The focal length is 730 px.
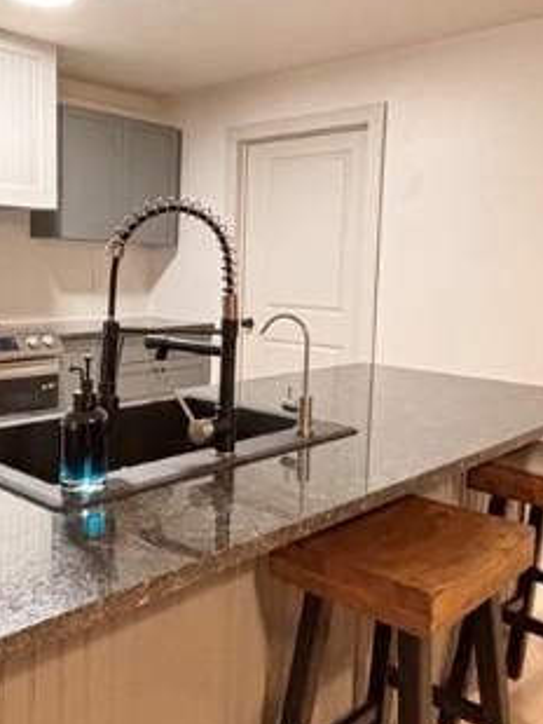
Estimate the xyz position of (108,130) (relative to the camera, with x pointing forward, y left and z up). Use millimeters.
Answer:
(4067, 956, 1345)

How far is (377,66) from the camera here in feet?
12.3

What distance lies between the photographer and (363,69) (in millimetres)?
3803

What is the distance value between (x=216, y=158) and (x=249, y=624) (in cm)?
346

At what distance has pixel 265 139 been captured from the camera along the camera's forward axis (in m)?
4.22

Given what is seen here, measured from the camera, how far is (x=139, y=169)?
4269 mm

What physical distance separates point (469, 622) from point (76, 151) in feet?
10.4

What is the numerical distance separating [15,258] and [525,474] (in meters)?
2.99

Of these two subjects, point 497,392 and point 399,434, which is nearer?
point 399,434

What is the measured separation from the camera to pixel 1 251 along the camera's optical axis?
153 inches

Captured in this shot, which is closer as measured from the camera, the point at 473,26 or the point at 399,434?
the point at 399,434

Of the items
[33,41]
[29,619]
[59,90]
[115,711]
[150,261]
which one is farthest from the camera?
[150,261]

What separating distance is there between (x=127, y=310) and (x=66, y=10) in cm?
219

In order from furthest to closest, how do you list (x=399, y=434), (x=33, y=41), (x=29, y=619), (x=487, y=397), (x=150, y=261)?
1. (x=150, y=261)
2. (x=33, y=41)
3. (x=487, y=397)
4. (x=399, y=434)
5. (x=29, y=619)

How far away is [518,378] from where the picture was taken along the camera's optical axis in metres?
3.47

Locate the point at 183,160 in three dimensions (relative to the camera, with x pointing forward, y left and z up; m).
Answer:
(4.56, 0.58, 1.29)

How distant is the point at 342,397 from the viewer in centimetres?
215

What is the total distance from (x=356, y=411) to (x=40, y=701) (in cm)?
113

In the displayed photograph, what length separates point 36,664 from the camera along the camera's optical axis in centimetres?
102

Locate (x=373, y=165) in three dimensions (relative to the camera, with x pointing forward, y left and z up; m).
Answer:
(3.80, -0.49, 1.02)

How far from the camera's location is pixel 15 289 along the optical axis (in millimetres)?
3996

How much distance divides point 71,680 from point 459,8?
3.03 m
